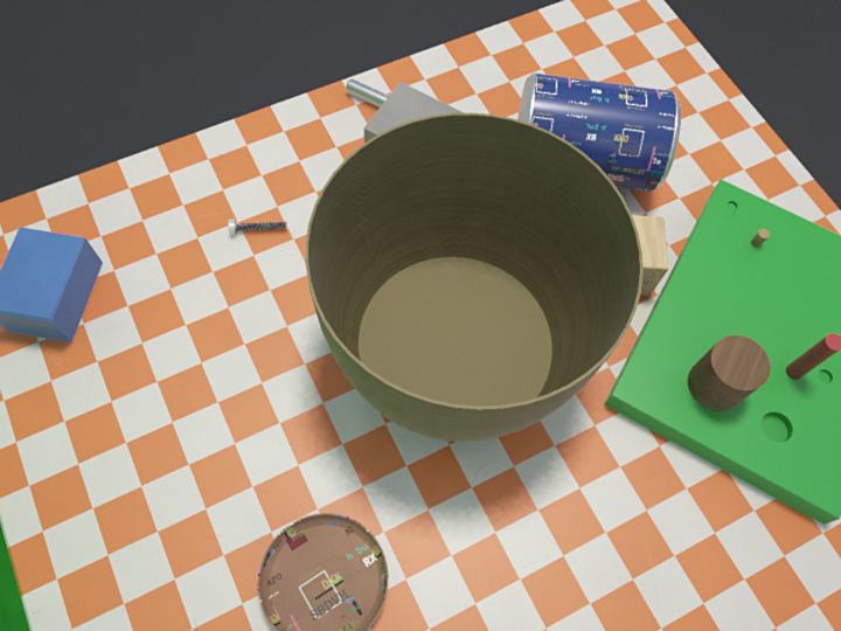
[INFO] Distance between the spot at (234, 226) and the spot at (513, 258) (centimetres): 20
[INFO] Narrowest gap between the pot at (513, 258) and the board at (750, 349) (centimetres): 3
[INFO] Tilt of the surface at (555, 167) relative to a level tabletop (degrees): 88
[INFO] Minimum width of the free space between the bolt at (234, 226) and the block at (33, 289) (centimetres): 9
